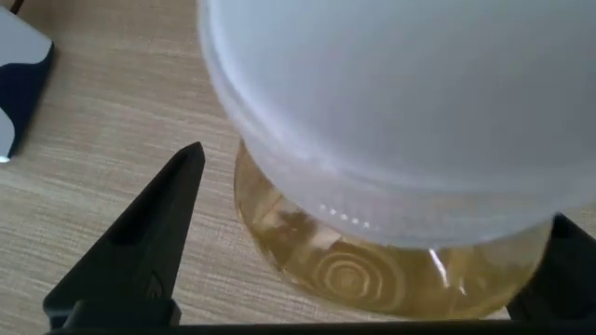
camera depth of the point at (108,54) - 26.8 centimeters.
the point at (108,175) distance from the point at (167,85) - 8.4 centimeters.
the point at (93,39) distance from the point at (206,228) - 21.5 centimeters.
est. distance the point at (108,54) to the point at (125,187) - 13.1 centimeters.
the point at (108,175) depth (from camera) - 22.8 centimeters.
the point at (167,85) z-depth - 24.8 centimeters.
